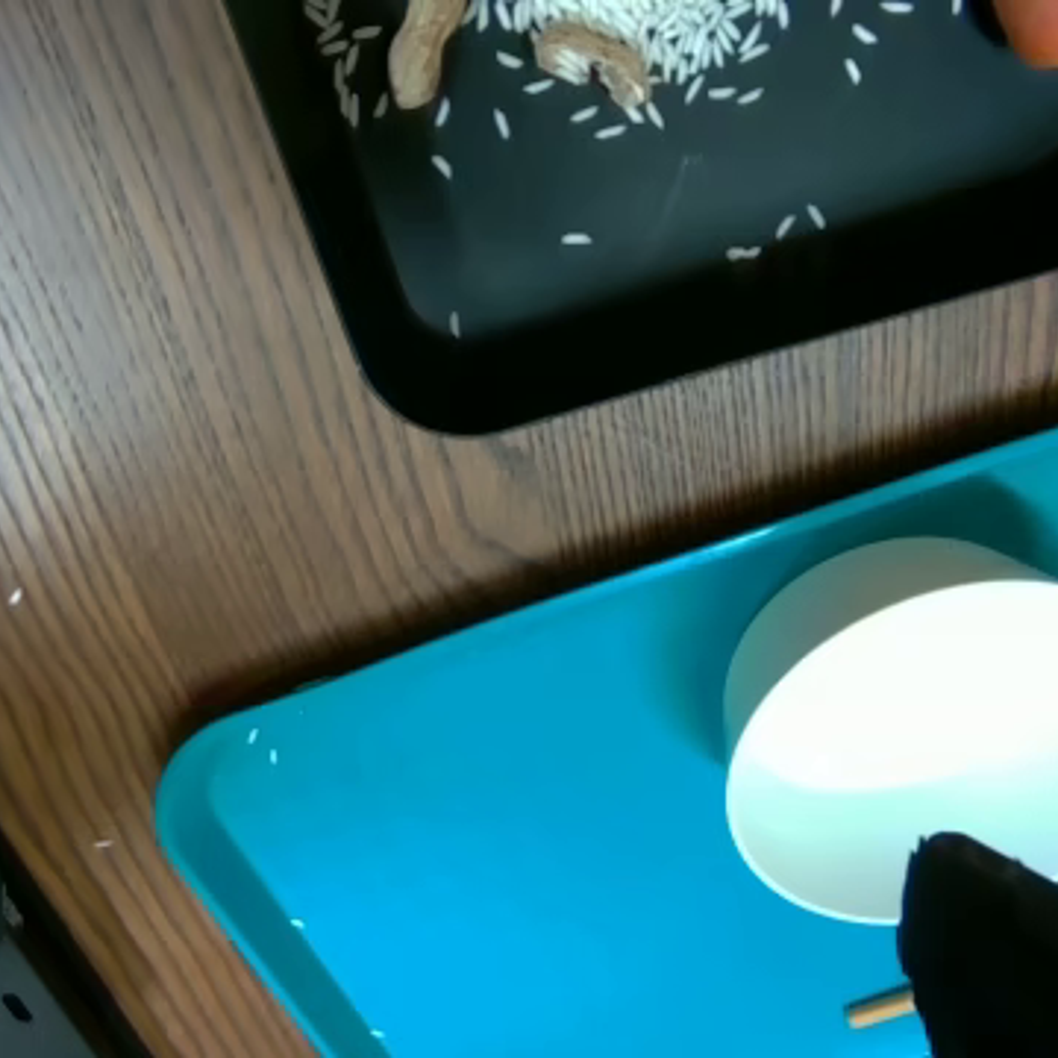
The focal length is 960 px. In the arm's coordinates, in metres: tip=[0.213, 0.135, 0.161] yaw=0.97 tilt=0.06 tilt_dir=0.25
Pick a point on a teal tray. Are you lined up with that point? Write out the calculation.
Teal tray: at (445, 839)
Spot straight below the gripper: (423, 374)
Gap right in the picture ~ 0.007 m
Gap up in the picture ~ -0.176 m
Picture right, in the arm's axes = (cos(yaw), sin(yaw)) = (cos(0.97), sin(0.97)) = (0.565, 0.825)
Picture up, in the arm's axes = (-sin(yaw), cos(yaw)) = (-0.825, 0.565)
Move = gap right * picture right + gap up * picture up = 0.007 * (0.565, 0.825) + (-0.176) * (-0.825, 0.565) = (0.149, -0.094) m
Goal = tip + move = (0.213, 0.135) + (0.149, -0.094) = (0.362, 0.041) m
Length of the move = sqrt(0.149**2 + (-0.094)**2) = 0.176 m
Lined up (within 0.02 m)? 0.176 >= 0.02, so no
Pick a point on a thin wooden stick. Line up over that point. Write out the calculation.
Thin wooden stick: at (883, 1009)
Spot straight below the gripper: (423, 374)
Gap right in the picture ~ 0.182 m
Gap up in the picture ~ -0.268 m
Picture right, in the arm's axes = (cos(yaw), sin(yaw)) = (cos(0.97), sin(0.97)) = (0.565, 0.825)
Picture up, in the arm's axes = (-sin(yaw), cos(yaw)) = (-0.825, 0.565)
Move = gap right * picture right + gap up * picture up = 0.182 * (0.565, 0.825) + (-0.268) * (-0.825, 0.565) = (0.324, -0.001) m
Goal = tip + move = (0.213, 0.135) + (0.324, -0.001) = (0.537, 0.134) m
Length of the move = sqrt(0.324**2 + (-0.001)**2) = 0.324 m
Lined up before the move (within 0.02 m)? 0.324 >= 0.02, so no
